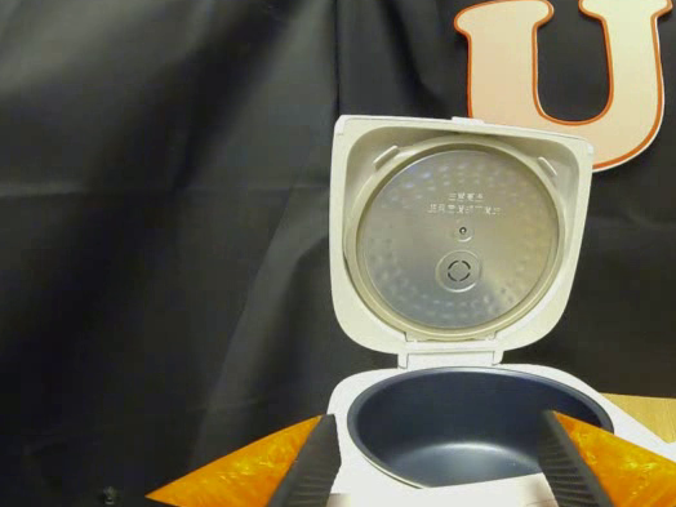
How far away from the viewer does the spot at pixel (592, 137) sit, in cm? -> 42.4 cm
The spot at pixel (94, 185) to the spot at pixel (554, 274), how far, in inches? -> 22.5 in
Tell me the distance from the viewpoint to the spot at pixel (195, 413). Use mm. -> 580 mm
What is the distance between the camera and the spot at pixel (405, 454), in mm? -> 338 mm
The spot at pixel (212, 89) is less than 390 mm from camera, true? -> no
